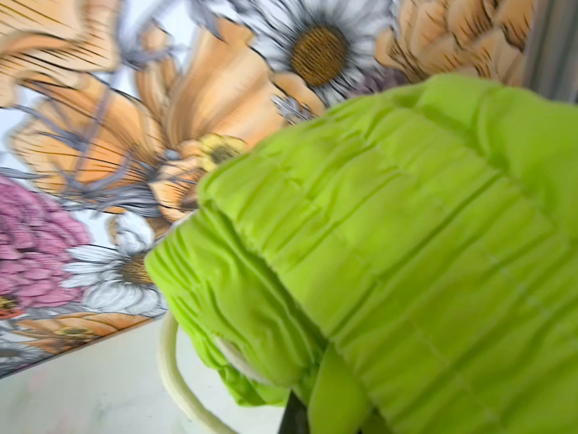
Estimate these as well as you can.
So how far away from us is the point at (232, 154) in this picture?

34.4 cm.

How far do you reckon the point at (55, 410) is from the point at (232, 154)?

62.7 cm.

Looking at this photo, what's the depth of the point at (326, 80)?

28.7 cm.

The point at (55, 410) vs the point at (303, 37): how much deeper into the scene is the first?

37.3 cm.

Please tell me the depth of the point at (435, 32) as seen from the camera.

26.0 cm.

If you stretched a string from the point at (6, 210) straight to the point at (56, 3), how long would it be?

24.9 cm.

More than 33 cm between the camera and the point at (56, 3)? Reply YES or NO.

NO.

